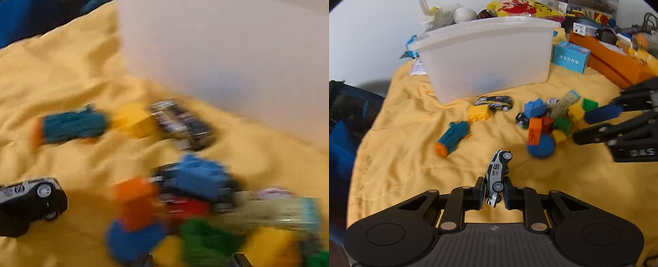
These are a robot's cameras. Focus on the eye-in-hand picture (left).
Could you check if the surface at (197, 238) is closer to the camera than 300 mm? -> Yep.
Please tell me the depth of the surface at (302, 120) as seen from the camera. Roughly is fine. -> 263 mm.
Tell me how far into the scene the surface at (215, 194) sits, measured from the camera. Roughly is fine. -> 215 mm.
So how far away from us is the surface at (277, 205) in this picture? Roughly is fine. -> 191 mm.
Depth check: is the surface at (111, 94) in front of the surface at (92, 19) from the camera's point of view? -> Yep.
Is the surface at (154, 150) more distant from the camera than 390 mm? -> Nope.
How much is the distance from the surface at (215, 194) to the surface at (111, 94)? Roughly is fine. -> 157 mm.
